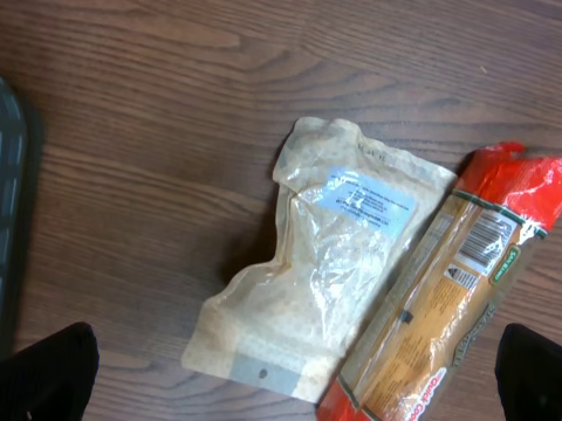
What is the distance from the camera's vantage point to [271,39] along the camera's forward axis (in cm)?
30.6

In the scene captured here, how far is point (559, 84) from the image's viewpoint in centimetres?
30.9

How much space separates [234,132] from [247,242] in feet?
0.303

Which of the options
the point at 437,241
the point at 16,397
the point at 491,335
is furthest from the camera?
the point at 491,335

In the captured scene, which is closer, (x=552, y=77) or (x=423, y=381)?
(x=423, y=381)

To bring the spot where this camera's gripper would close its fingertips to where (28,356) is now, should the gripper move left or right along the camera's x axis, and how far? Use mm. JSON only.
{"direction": "left", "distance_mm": 52}

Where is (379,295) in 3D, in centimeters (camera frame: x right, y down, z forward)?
(8.4, 7.2, 31.9)

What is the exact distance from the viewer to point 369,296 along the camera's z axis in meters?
0.314

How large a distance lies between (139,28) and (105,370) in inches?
11.52

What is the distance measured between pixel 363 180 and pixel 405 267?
8.4 cm

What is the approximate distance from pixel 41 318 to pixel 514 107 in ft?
1.456

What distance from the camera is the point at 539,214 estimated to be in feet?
0.850

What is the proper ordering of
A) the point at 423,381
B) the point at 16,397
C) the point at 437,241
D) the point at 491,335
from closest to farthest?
1. the point at 16,397
2. the point at 423,381
3. the point at 437,241
4. the point at 491,335

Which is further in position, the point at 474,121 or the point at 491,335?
the point at 491,335

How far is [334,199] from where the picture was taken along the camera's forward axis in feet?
0.930

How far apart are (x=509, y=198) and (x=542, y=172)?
0.091 feet

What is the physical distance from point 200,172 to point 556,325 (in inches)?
13.53

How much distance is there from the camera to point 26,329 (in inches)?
13.20

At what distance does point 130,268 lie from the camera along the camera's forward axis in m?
0.328

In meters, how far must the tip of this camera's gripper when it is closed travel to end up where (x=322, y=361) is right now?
0.241

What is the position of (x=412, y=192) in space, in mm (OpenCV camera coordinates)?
(103, -14, 296)

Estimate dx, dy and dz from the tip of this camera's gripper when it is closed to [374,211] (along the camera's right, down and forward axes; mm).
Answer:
(69, -34, 194)

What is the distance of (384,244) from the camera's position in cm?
29.7

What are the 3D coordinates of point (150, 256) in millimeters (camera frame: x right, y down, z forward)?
(-111, 39, 327)

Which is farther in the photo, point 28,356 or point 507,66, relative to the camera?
point 507,66

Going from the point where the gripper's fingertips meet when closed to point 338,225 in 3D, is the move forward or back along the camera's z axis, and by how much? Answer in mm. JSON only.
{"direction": "forward", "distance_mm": 192}

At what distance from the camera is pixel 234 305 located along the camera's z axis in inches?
11.25
